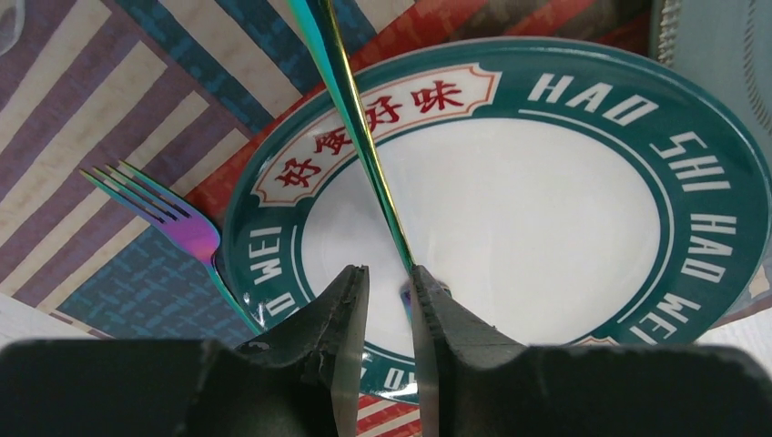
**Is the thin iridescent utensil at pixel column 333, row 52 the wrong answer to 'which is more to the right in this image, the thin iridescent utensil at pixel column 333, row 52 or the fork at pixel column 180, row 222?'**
No

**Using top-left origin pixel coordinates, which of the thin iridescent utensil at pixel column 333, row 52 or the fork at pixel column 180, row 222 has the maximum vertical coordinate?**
The fork

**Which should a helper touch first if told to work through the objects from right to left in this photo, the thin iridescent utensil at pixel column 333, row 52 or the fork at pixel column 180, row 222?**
The thin iridescent utensil

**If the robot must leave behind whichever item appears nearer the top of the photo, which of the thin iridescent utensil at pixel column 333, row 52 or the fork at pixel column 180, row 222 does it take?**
The fork

